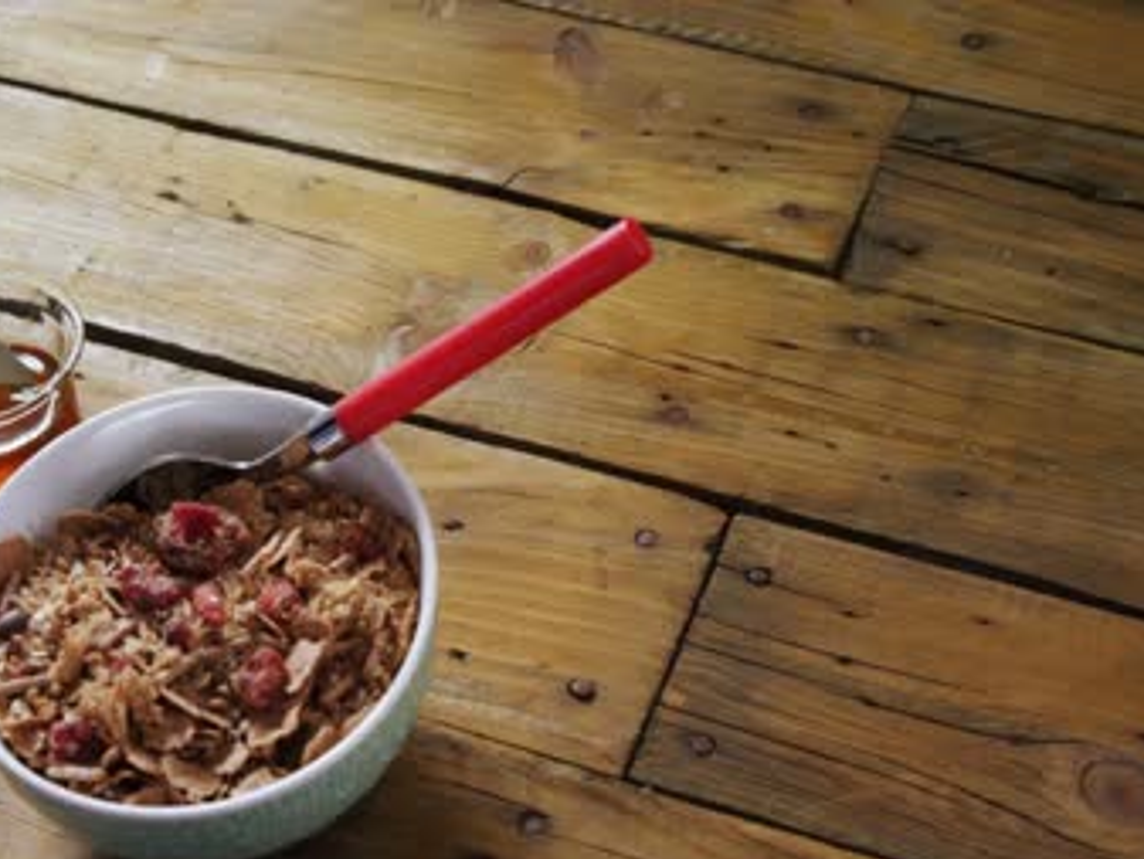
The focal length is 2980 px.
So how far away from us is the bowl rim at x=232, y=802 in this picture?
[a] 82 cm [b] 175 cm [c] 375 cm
a
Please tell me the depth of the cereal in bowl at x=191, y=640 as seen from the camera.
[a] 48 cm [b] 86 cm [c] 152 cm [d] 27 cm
b
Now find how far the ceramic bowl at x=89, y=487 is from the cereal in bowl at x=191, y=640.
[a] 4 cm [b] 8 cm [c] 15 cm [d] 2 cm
b
